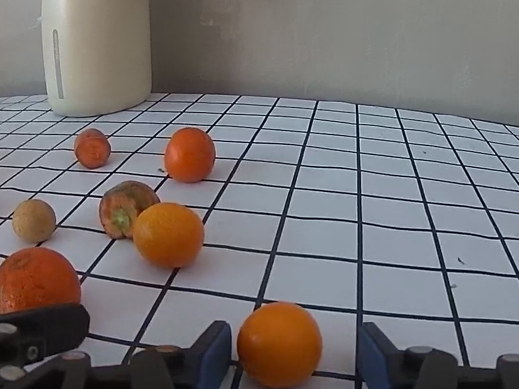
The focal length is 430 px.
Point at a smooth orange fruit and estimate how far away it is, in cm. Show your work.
Position in the image: (189, 154)
Opposite edges: (189, 127), (189, 182)
Apparent size = 182 − 127 = 55 px
Actual size ≈ 3.9 cm
Depth = focal length × actual size / apparent size = 430 × 3.9 / 55 = 30.5 cm
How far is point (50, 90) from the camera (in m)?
0.425
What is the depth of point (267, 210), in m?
0.279
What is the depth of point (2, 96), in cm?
58.2
